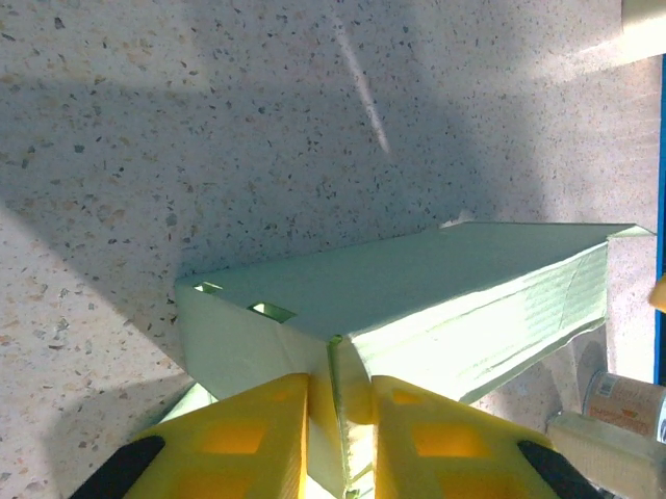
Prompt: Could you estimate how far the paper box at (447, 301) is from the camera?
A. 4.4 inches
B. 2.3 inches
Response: A

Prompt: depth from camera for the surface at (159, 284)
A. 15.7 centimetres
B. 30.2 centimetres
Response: A

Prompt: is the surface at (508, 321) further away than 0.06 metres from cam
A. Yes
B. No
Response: A

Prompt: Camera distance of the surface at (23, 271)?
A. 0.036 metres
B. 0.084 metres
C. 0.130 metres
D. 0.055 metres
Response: C

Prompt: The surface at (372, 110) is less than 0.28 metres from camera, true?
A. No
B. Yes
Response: B

